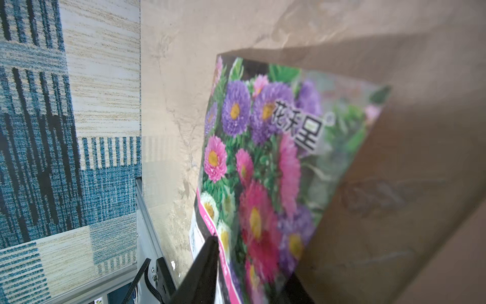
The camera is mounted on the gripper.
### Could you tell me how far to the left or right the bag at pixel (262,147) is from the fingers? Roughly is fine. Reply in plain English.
It comes to 9 millimetres right.

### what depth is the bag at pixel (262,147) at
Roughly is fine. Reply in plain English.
76 millimetres from the camera.

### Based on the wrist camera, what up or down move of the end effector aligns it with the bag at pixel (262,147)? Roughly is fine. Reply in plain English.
Looks like 55 millimetres up.

